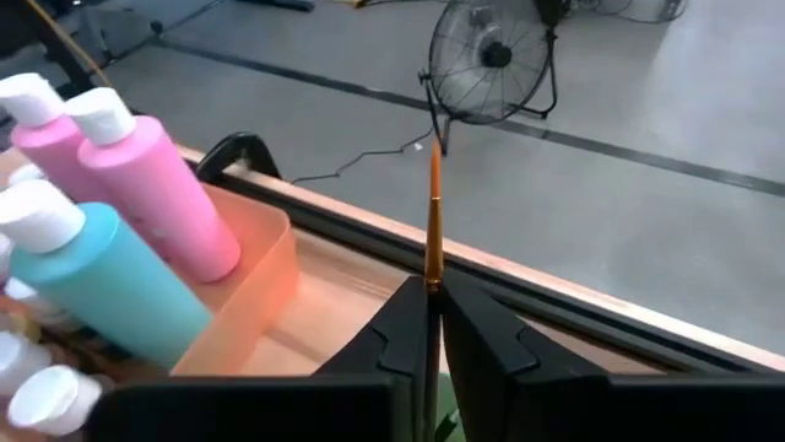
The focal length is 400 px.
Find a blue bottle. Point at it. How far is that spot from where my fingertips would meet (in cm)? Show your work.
Where the fingertips would meet: at (437, 288), depth ≈ 10.9 cm
Blue bottle: at (82, 258), depth ≈ 18.4 cm
Forward = object depth − fingertip depth = 18.4 − 10.9 = 7.5 cm
Right of the fingertips ≈ -15.9 cm
Down from the fingertips ≈ -0.1 cm
Straight-line distance = √(forward² + right² + down²) = √(7.5² + (-15.9)² + (-0.1)²) = 17.6 cm
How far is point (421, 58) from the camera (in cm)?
220.8
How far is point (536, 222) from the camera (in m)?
1.435
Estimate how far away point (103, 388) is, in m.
0.202
